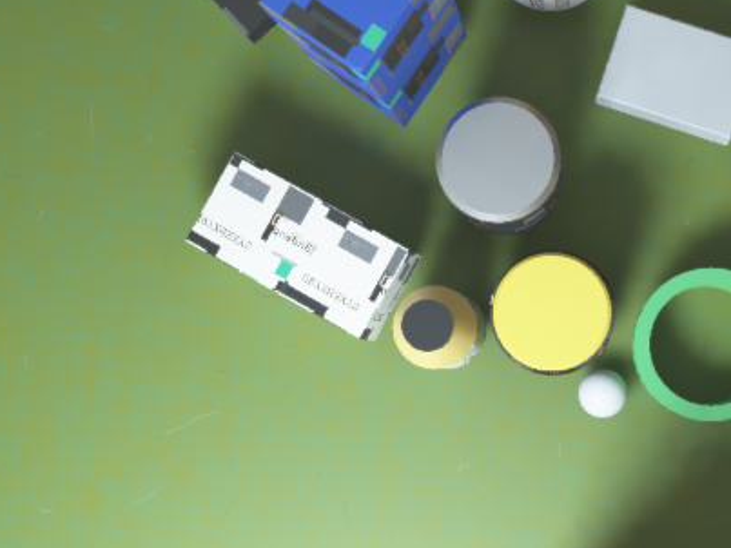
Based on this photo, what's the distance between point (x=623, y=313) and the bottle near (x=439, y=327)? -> Roughly 0.18 m
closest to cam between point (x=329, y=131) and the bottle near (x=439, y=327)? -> The bottle near (x=439, y=327)
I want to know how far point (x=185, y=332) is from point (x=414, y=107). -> Roughly 0.21 m
